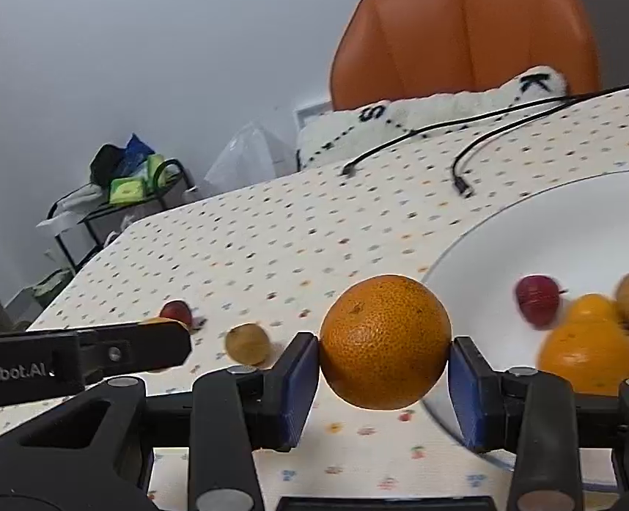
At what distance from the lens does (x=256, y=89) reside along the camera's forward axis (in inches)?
73.38

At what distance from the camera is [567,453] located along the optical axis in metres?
0.07

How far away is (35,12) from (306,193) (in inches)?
77.73

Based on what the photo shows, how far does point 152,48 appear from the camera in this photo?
1860 millimetres

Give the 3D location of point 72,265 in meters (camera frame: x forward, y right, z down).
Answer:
(2.225, -1.058, 0.058)

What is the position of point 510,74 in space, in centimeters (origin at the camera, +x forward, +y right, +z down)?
(81.4, 31.4, -29.3)

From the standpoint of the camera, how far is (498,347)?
0.834ft

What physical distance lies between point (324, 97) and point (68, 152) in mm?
1173

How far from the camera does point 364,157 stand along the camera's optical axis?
57.6 cm

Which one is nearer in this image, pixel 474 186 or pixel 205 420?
pixel 205 420

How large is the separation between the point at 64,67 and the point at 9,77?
34.7 cm

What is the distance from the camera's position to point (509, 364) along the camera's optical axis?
9.63 inches

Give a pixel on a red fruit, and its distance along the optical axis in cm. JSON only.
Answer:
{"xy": [536, 298], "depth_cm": 24.8}

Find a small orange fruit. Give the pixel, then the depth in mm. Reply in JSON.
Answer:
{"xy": [588, 353], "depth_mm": 187}

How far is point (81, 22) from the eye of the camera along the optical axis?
1.86 m

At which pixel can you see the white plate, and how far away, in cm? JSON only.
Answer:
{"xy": [590, 229], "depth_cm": 28.0}

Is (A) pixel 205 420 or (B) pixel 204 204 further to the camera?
(B) pixel 204 204

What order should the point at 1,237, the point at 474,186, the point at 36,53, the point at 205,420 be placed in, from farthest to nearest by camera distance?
the point at 1,237
the point at 36,53
the point at 474,186
the point at 205,420

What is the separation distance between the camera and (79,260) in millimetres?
2289

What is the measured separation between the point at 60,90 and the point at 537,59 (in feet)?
6.39
